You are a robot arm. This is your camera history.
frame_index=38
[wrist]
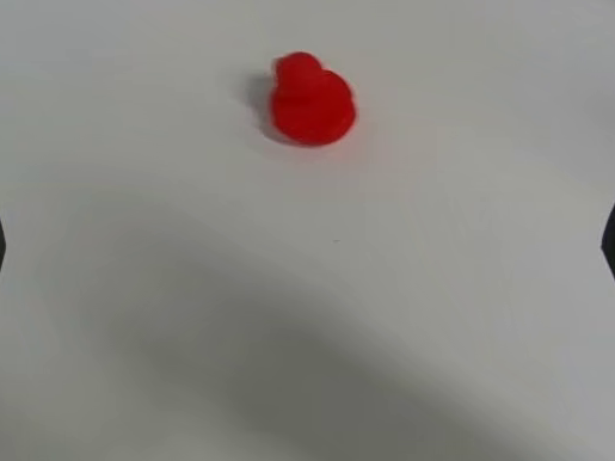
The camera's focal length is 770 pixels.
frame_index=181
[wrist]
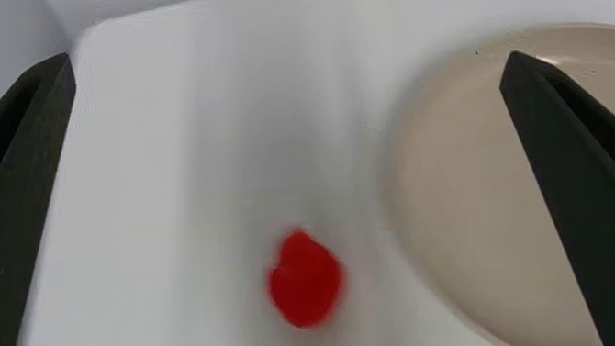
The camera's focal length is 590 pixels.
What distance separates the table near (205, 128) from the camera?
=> approx. 44.9 cm
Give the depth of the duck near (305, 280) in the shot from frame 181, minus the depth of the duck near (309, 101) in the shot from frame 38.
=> -7.0 cm
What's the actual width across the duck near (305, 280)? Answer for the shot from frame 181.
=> approx. 4.6 cm
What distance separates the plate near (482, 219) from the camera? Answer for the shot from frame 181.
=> approx. 34.9 cm
